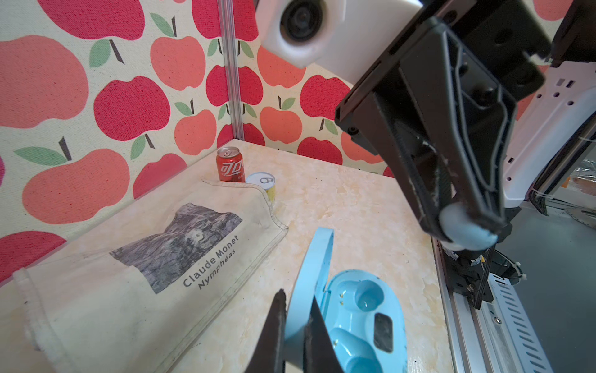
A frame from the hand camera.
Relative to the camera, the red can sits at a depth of 50.8 cm.
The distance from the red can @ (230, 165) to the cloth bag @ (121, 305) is 31.7 cm.
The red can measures 6.2 cm across.
